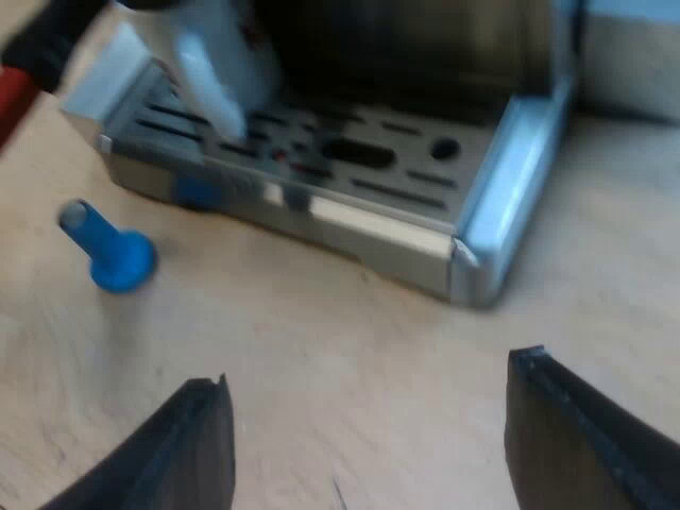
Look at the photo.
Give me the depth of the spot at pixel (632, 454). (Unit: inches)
3.1
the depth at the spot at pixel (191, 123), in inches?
17.8
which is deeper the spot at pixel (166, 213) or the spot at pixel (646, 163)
spot at pixel (166, 213)
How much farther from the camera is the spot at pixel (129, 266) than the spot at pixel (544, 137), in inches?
3.3
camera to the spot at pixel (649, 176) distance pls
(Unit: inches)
16.1
